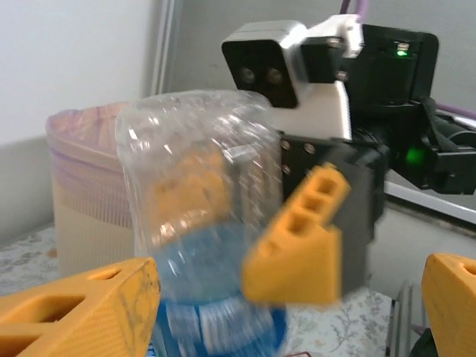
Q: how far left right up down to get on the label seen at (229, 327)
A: left 2.2 cm, down 4.9 cm
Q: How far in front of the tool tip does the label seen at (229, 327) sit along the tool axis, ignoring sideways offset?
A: 2.0 cm
